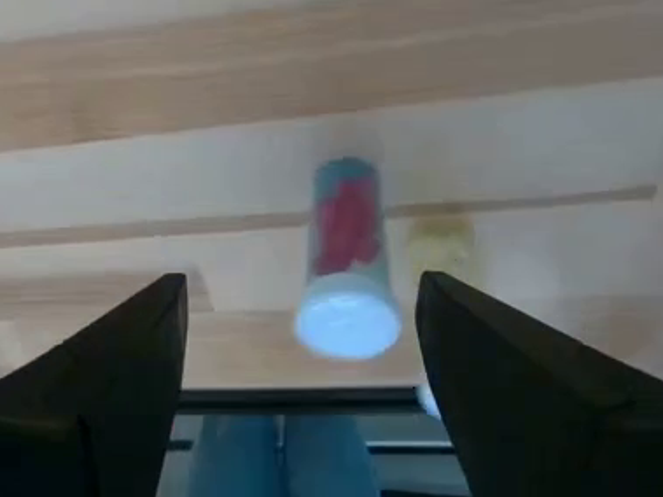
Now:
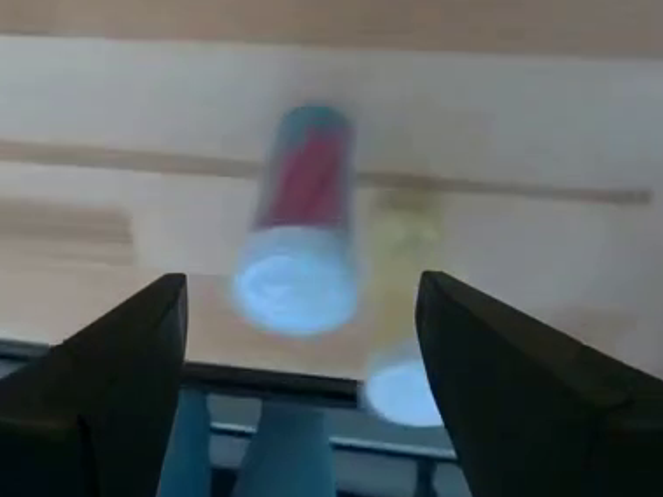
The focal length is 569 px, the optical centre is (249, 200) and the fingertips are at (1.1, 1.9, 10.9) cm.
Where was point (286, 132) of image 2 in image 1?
[320, 184]
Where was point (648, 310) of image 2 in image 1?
out of view
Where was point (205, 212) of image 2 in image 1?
[267, 260]
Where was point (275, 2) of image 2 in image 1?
[299, 83]
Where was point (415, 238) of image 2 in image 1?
[451, 256]
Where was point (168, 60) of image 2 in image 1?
[217, 142]
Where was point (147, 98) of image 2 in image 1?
[204, 174]
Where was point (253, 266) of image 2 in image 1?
[309, 300]
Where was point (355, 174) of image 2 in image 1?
[387, 209]
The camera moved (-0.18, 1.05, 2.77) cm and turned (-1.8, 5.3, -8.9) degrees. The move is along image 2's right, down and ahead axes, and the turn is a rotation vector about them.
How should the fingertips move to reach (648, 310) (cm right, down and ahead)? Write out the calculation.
Match in image 1: out of view, so can't triangulate
Estimated depth ≈ 18.2 cm
Right of the camera ≈ 12.9 cm
Down from the camera ≈ 3.6 cm
From the fingertips = (right, down, depth) - fingertips = (12.9, 3.6, 18.2) - (1.1, 1.9, 10.9) = (11.8, 1.7, 7.3) cm
Would closing now pinch that exact spot? no
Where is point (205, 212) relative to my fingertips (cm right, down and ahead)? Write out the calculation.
Match in image 1: (267, 260)
Lens distortion: small
Without the rotation = (267, 260) rotated by (1.8, -5.3, 8.9) degrees = (206, 240)
Parallax in y = 240 - 212 = 28 px
Pixels from centre = 240 - 200 = 40 px
Depth = (focal length × move down - pixels from centre × move ahead) / parallax = (569 × 1.05 - 40 × 2.77) / 28 = (597.45 - 110.8) / 28 = 486.65 / 28 = 17.4 cm
Right of the camera = (x - centre x) × depth / focal length = (205 - 249) × 17.4 / 569 = -1.3 cm
Down from the camera = (y - centre y) × depth / focal length = (212 - 200) × 17.4 / 569 = 0.4 cm
From the fingertips = (right, down, depth) - fingertips = (-1.3, 0.4, 17.4) - (1.1, 1.9, 10.9) = (-2.4, -1.5, 6.5) cm
Would closing now pinch that exact spot? no
